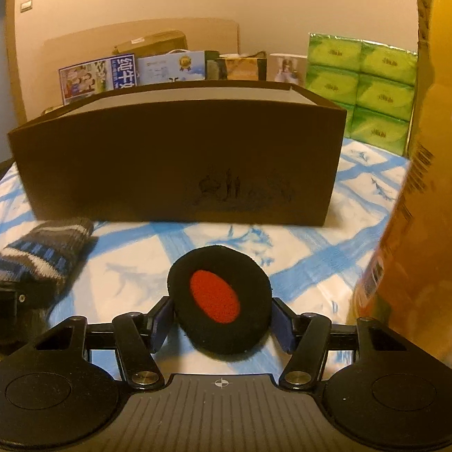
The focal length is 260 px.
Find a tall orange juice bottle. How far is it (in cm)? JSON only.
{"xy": [429, 281], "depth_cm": 8.3}
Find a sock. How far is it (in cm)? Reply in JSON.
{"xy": [220, 292], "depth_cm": 15.5}
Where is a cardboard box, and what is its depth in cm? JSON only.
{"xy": [161, 43], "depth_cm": 114.7}
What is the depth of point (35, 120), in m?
0.23
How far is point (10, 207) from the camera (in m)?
0.30
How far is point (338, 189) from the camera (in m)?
0.31
